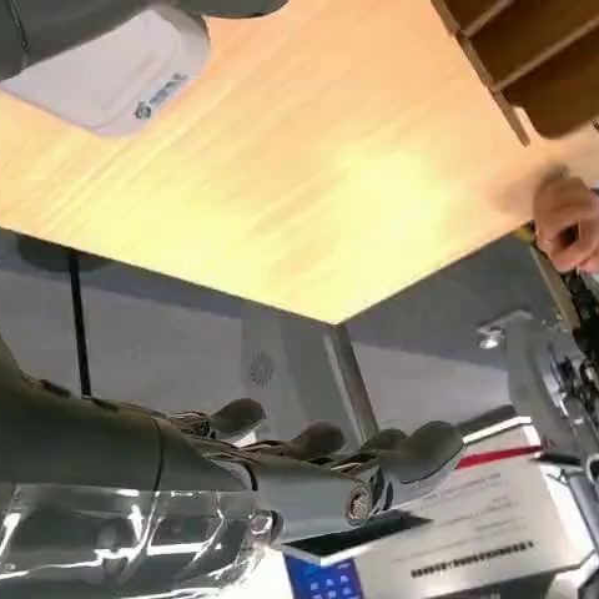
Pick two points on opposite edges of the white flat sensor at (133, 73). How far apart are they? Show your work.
Actual size: about 8.8 cm
Endpoints: (51, 114), (208, 37)
Apparent size = sqrt((208 - 51)^2 + (114 - 37)^2) = 175 px
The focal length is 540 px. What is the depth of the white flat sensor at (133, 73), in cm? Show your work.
Distance = focal length * actual size / apparent size = 540 * 8.8 / 175 = 27.2 cm
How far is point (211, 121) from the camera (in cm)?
33.6
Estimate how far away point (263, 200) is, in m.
0.43
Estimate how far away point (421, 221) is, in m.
0.54
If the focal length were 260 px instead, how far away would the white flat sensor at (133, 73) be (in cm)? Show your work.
Distance = focal length * actual size / apparent size = 260 * 8.8 / 175 = 13.1 cm
